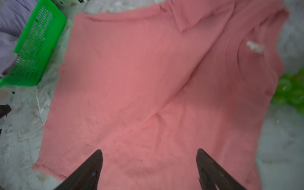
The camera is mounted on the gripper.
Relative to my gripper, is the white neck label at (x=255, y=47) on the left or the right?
Easy: right.
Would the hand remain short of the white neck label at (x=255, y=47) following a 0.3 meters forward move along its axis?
Nope.
